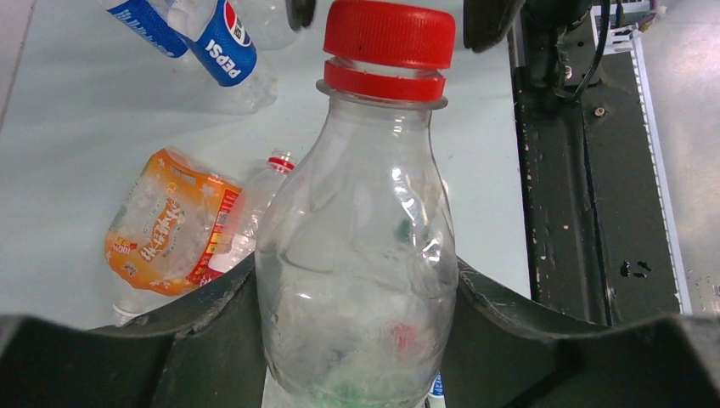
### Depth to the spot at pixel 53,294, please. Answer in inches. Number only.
18

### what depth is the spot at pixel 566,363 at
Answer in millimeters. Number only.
51

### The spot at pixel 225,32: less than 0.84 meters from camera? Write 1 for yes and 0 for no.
1

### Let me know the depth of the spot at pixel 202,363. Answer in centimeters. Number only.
7

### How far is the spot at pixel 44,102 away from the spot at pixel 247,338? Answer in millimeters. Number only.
635

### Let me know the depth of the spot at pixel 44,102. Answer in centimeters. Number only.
53

